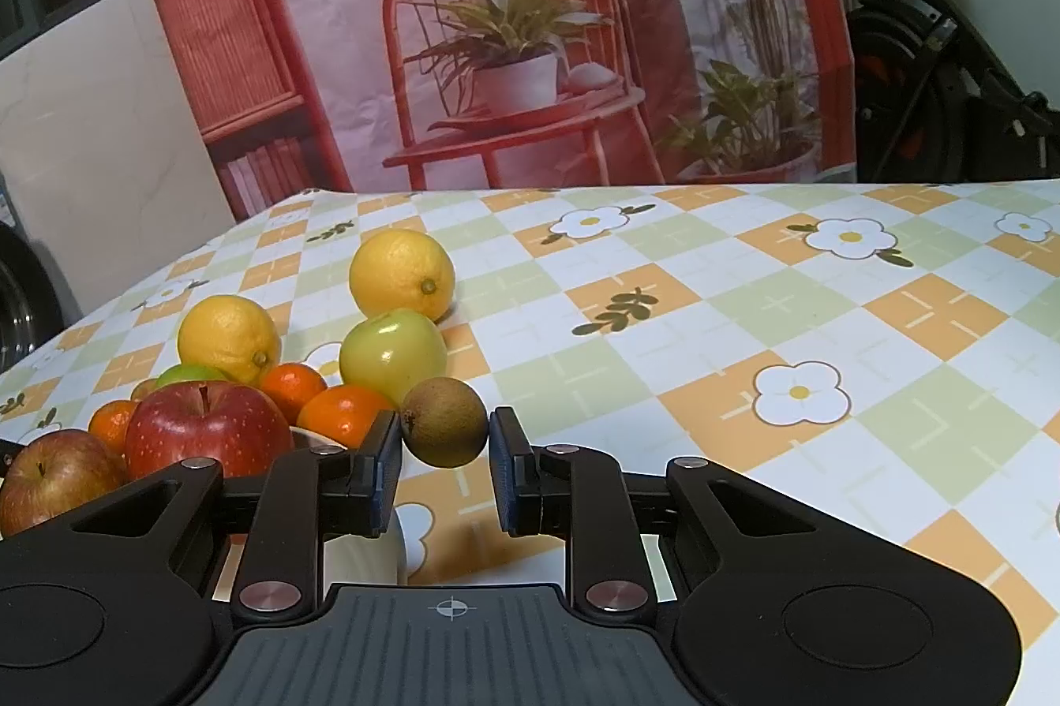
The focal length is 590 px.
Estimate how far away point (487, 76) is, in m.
0.927
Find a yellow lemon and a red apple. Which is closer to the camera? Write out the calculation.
Yellow lemon: at (399, 266), depth: about 30.6 cm
Red apple: at (233, 423), depth: about 18.6 cm
Comparison: 18.6 < 30.6
Closer: red apple
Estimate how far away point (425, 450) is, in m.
0.139
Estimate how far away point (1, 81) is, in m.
1.073
